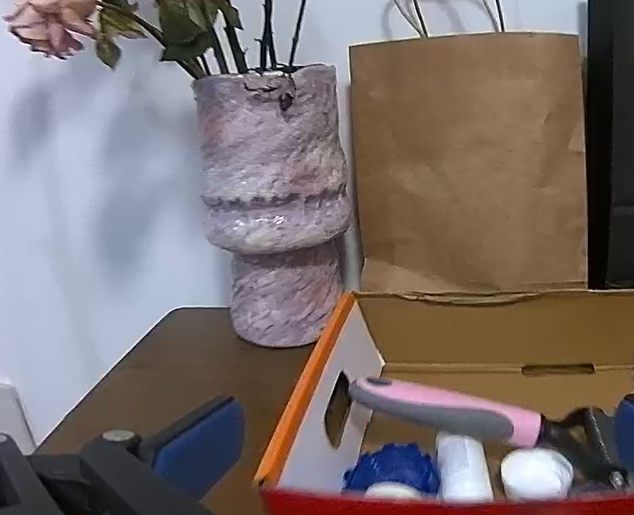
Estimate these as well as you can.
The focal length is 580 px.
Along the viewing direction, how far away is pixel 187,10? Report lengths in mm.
439
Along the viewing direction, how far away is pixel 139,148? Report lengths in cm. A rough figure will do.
62
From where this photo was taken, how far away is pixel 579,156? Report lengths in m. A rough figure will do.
0.45
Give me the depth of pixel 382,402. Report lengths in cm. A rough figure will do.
32
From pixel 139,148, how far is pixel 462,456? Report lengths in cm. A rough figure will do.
48
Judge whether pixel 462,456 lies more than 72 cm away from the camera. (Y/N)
N
